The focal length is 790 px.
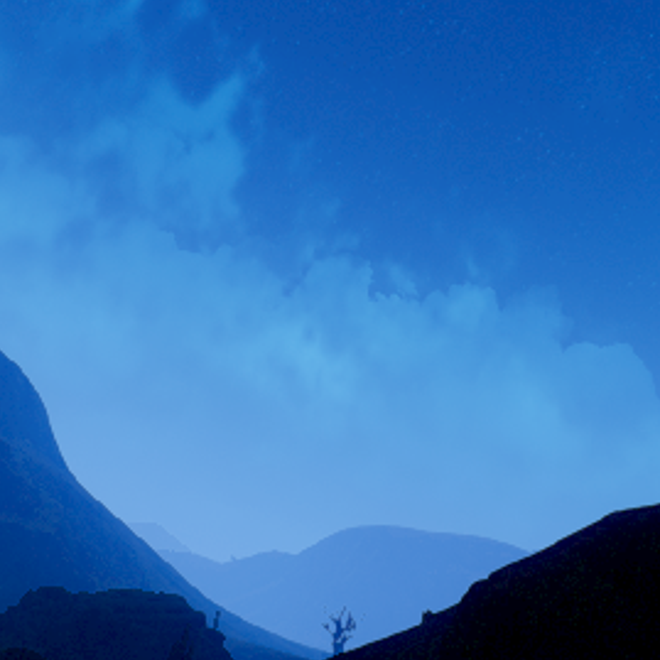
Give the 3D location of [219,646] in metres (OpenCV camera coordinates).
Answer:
(-7.60, 20.49, 59.27)

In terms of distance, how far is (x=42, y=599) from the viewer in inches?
2256

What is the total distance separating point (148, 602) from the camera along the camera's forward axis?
187 ft

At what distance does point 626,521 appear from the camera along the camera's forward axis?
6798mm

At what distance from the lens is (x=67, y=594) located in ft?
189

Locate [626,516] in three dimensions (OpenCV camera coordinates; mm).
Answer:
(2355, 1392, 6849)

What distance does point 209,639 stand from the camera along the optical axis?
58.7 meters

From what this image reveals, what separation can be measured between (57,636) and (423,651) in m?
44.9

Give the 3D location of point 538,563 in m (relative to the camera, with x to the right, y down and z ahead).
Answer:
(1.59, 1.69, 6.65)

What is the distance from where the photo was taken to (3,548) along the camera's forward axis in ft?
282

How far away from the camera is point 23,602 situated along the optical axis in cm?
5691

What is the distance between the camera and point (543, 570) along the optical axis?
21.4 ft

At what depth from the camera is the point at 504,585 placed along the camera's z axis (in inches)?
257
